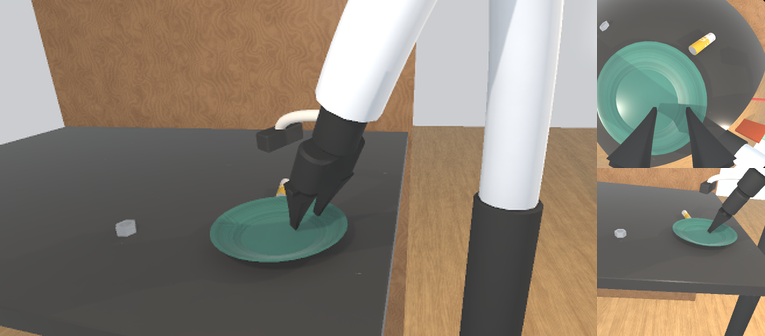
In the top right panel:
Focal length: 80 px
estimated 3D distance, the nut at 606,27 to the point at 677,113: 26.5 cm.
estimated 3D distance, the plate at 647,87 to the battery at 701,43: 11.3 cm.
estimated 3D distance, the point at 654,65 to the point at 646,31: 8.1 cm.
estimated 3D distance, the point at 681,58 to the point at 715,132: 15.8 cm.
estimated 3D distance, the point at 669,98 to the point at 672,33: 12.0 cm.
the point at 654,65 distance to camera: 10.9 cm.
